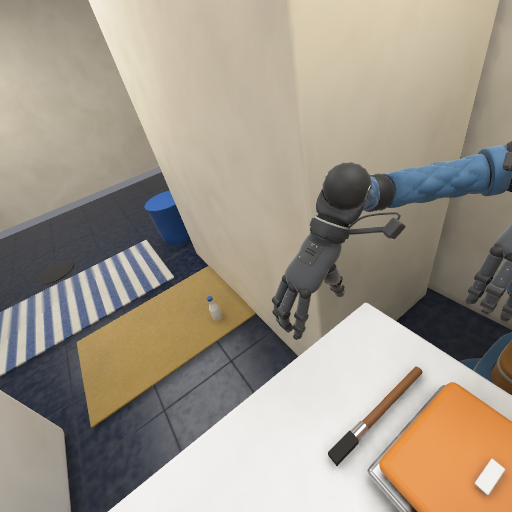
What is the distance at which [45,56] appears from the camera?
3.63 m

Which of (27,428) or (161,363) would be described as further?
(161,363)

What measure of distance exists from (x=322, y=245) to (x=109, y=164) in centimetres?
502.3

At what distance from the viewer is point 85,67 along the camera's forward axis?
389.8cm

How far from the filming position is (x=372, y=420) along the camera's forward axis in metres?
0.56

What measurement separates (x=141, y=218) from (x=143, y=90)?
2.18 m

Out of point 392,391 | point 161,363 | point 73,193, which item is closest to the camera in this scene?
point 392,391

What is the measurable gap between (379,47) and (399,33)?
8.1 cm

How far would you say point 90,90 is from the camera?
4033 mm

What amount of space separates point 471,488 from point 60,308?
283.3 centimetres

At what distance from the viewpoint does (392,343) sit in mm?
692

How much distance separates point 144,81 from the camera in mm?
1462

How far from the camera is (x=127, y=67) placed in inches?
62.14

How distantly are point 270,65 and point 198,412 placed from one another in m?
1.59

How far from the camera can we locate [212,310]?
1.90 meters

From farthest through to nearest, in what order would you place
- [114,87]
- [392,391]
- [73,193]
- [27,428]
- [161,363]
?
[73,193] > [114,87] > [161,363] > [27,428] > [392,391]

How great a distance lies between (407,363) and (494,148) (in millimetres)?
511

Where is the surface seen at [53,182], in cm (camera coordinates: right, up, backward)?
(-305.6, 110.9, -424.5)

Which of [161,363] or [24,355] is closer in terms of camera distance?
[161,363]

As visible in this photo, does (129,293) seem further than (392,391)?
Yes

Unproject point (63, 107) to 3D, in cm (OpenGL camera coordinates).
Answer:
(-270.0, 208.3, -394.6)

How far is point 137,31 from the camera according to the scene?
3.989ft

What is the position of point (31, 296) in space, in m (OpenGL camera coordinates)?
(-2.145, -0.387, -2.687)
